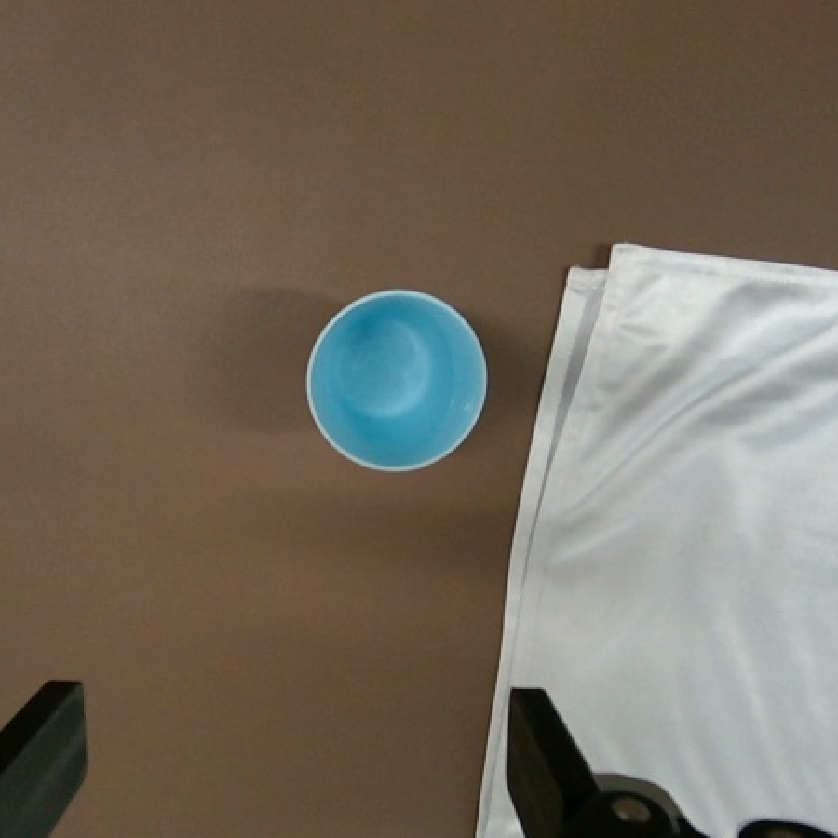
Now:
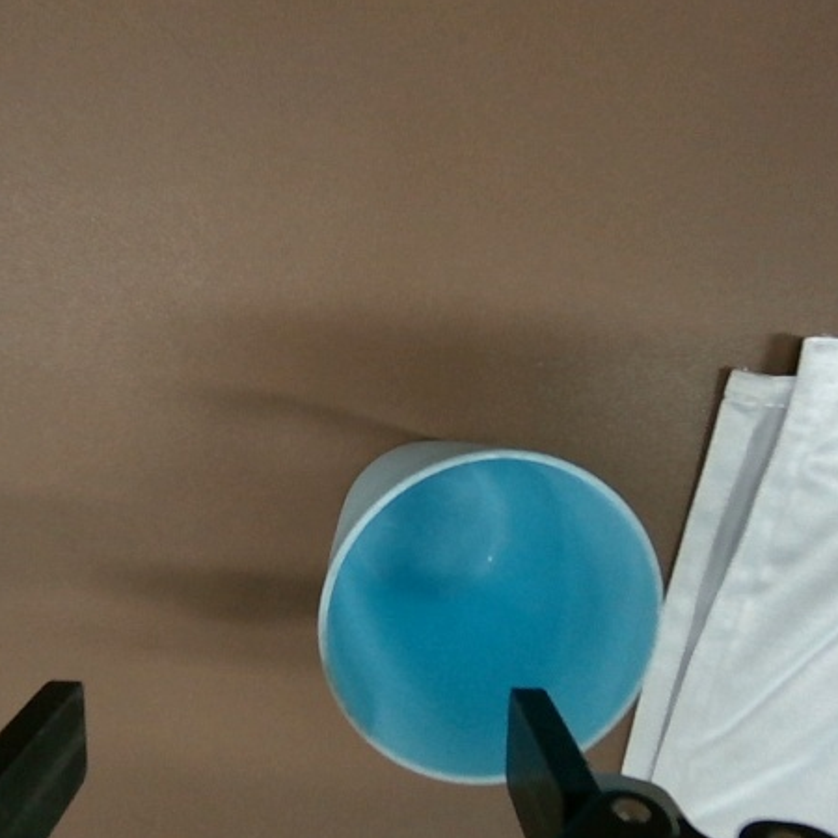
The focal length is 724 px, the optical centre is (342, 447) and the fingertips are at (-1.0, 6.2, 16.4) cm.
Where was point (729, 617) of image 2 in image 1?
[576, 426]
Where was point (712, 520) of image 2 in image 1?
[563, 363]
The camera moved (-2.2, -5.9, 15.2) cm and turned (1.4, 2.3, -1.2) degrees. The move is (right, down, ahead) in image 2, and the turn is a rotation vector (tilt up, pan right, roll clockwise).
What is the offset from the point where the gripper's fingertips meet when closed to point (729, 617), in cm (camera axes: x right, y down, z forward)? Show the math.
Same point in image 1: (576, 426)
Lens distortion: small
Corrected for the turn = (576, 426) rotated by (-1.4, -2.3, 1.2) degrees = (544, 448)
Shift in x = 544 - 729 = -185 px
Pixels from centre = 544 - 342 = 202 px
Depth = (focal length × move right - pixels from centre × move ahead) / shift = (724 × (-2.2) - 202 × 15.2) / (-185) = (-1592.8 - 3070.4) / (-185) = -4663.2 / (-185) = 25.2 cm
Right of the camera ≈ 13.6 cm
Down from the camera ≈ 6.0 cm
From the fingertips = (right, down, depth) - fingertips = (13.6, 6.0, 25.2) - (-1.0, 6.2, 16.4) = (14.6, -0.2, 8.8) cm
If I closed now, would that point be between the fingertips? no
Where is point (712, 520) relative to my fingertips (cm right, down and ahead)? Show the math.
Same point in image 1: (563, 363)
Lens distortion: small
Corrected for the turn = (563, 363) rotated by (-1.4, -2.3, 1.2) degrees = (533, 386)
Shift in x = 533 - 712 = -179 px
Pixels from centre = 533 - 342 = 191 px
Depth = (focal length × move right - pixels from centre × move ahead) / shift = (724 × (-2.2) - 191 × 15.2) / (-179) = (-1592.8 - 2903.2) / (-179) = -4496 / (-179) = 25.1 cm
Right of the camera = (x - centre x) × depth / focal length = (712 - 342) × 25.1 / 724 = 12.8 cm
Down from the camera = (y - centre y) × depth / focal length = (520 - 447) × 25.1 / 724 = 2.5 cm
From the fingertips = (right, down, depth) - fingertips = (12.8, 2.5, 25.1) - (-1.0, 6.2, 16.4) = (13.8, -3.7, 8.7) cm
If I closed now, would that point be between the fingertips? no
